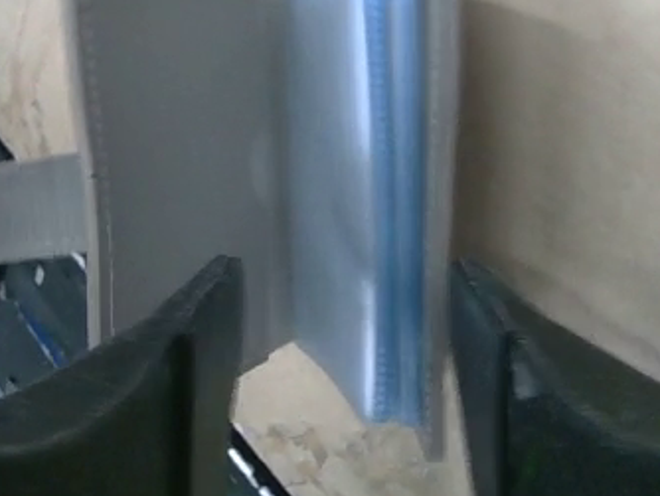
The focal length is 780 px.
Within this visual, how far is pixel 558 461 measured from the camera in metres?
0.07

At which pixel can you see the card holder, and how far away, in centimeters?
[180,99], 16.1 centimeters

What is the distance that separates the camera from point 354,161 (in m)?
0.15

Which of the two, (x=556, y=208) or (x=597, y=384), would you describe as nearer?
(x=597, y=384)

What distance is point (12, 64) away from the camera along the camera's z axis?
358 mm

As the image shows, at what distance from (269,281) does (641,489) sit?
13.8cm

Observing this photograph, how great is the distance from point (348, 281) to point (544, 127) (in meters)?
0.05

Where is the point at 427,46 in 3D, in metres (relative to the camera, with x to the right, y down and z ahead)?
(0.018, -0.038, 0.142)

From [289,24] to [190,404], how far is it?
99mm

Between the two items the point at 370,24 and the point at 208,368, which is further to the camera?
the point at 370,24

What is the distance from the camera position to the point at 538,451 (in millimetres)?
82

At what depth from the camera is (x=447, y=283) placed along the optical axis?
155 mm

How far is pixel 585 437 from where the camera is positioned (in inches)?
2.63

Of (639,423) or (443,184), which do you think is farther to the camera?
(443,184)

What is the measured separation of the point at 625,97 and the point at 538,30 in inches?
0.94

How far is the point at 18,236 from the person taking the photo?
15.9 centimetres

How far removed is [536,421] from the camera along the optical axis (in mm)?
83

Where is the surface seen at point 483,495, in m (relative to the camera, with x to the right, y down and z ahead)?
(0.023, 0.037, 0.119)
